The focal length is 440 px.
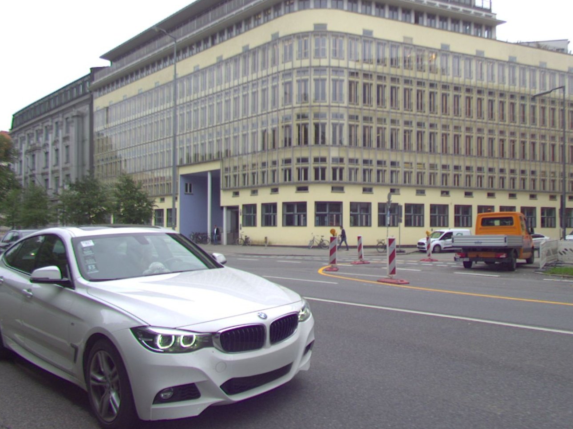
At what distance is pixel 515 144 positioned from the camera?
3967 cm

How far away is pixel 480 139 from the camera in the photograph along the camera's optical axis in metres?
38.6

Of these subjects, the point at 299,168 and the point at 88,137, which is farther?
the point at 88,137

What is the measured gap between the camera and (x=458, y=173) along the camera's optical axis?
37.7 metres

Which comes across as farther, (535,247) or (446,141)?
(446,141)

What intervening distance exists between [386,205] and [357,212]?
2664mm

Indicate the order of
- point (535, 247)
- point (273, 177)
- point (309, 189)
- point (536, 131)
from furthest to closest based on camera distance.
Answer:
point (536, 131) > point (273, 177) > point (309, 189) > point (535, 247)

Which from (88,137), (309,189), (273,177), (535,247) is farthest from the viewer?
(88,137)

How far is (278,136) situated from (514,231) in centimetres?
2190

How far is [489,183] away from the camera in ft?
127

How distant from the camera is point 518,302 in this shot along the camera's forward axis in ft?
28.1

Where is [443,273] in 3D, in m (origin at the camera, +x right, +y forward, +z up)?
(5.85, 16.04, -2.13)

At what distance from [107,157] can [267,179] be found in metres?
30.3

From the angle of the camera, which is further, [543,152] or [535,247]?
[543,152]

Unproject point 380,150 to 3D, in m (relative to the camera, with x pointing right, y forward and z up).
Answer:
(7.61, 35.40, 4.99)

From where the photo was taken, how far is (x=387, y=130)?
1411 inches

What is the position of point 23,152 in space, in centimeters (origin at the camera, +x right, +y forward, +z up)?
(-4560, 8118, 1049)

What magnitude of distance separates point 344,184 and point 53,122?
5673cm

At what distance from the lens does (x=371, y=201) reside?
35.3m

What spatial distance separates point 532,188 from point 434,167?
11186 millimetres

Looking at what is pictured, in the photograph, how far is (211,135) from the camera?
4212 cm

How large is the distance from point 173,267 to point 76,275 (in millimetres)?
1425

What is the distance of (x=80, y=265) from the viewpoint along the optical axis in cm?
588
